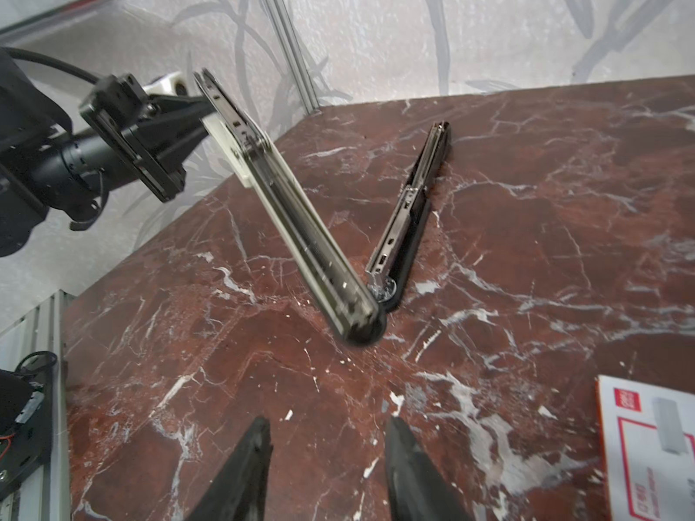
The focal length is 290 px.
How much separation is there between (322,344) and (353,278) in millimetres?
147

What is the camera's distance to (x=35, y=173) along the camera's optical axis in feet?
0.84

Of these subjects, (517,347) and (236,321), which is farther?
(236,321)

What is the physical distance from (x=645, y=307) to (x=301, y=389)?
0.25 meters

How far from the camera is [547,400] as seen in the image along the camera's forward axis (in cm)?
19.2

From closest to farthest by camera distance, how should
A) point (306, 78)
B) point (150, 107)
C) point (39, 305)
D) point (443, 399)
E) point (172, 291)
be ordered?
point (443, 399)
point (150, 107)
point (172, 291)
point (39, 305)
point (306, 78)

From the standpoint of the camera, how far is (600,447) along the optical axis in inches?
6.72

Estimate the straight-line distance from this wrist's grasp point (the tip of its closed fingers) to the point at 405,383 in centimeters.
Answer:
14.5

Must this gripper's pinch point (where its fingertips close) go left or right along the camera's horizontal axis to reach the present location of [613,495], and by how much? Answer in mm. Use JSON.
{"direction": "right", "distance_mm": 135}

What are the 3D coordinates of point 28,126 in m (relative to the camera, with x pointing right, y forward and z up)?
(-0.285, 0.239, 0.112)

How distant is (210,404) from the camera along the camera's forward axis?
26.3 cm

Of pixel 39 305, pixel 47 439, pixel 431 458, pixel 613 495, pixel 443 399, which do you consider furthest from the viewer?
pixel 39 305

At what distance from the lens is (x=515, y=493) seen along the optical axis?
0.549 ft

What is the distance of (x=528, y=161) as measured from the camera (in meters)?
0.35

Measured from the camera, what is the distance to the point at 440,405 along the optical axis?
20.7 centimetres

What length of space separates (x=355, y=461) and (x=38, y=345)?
0.56m

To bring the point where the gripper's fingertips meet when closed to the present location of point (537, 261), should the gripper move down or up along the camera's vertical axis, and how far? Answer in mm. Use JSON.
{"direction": "up", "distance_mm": 50}

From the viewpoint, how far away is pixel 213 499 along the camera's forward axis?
0.196 feet

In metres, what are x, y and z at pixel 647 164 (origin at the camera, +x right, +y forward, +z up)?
(0.272, 0.293, 0.082)

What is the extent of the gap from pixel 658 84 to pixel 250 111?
72.2 centimetres

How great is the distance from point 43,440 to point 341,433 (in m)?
0.33

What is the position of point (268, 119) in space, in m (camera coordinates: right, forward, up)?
(-0.213, 0.771, 0.352)

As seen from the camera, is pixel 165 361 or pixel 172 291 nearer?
pixel 165 361

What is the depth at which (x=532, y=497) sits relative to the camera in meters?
0.16

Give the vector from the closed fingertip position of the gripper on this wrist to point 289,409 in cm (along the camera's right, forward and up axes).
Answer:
(-3.9, 14.5, -6.4)

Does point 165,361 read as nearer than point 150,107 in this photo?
No

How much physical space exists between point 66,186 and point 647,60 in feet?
2.21
